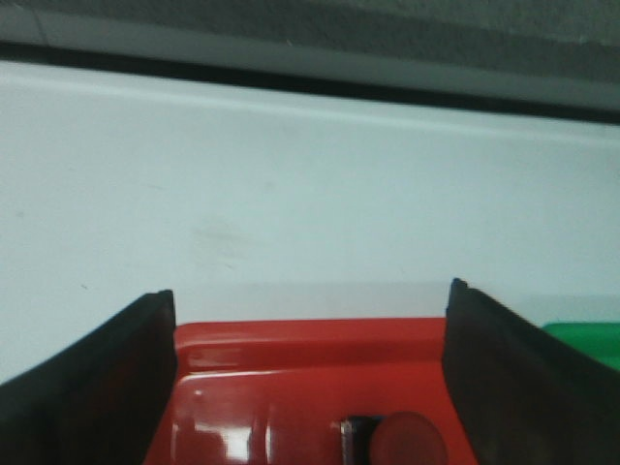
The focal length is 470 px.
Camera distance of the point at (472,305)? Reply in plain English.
The depth is 10.1 centimetres.
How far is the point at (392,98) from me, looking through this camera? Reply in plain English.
Close to 42.1 centimetres.
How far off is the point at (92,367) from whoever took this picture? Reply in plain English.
The point at (92,367) sits about 7.5 centimetres away.
